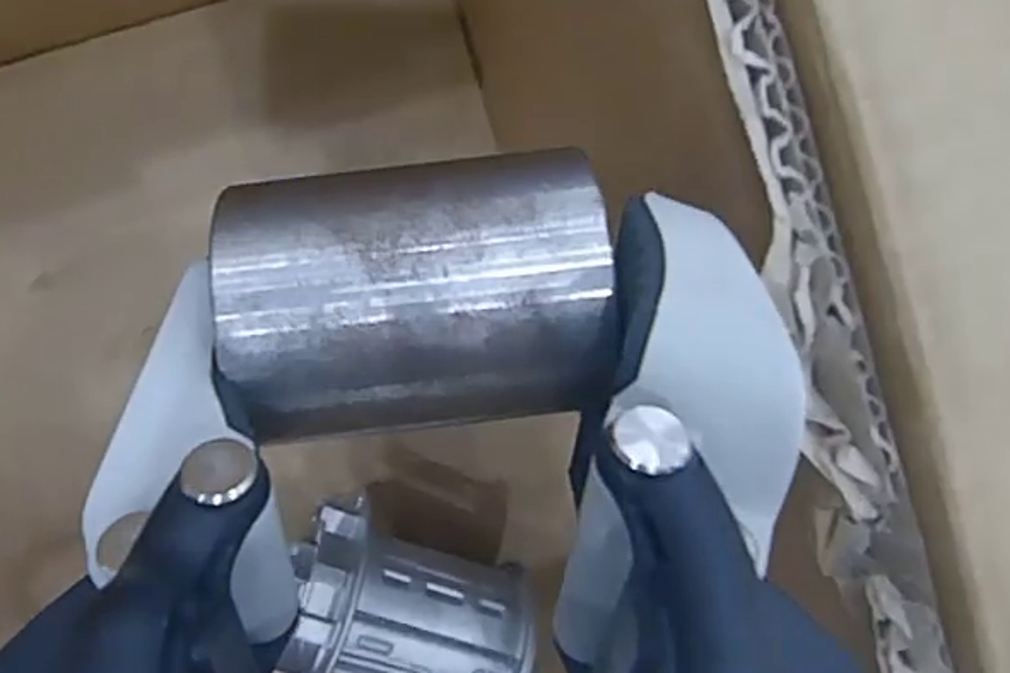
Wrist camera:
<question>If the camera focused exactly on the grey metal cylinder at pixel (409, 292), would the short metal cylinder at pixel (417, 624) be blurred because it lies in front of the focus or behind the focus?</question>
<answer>behind the focus</answer>
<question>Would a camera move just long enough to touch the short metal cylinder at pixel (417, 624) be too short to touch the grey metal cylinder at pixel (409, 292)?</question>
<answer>no</answer>
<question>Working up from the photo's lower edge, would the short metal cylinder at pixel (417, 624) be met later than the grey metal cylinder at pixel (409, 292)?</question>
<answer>no</answer>
